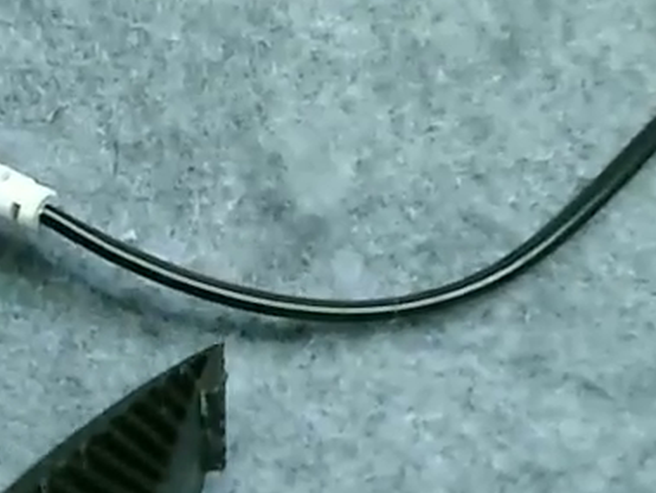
In this picture, how far from the camera is the point at [563, 246]?
approx. 128 mm
In this picture, how far from the camera is the point at [402, 215]?
approx. 127 mm
In this picture, how far from the camera is the point at [248, 364]?
approx. 127 mm
In this picture, how far from the camera is the point at [623, 398]?
approx. 126 mm
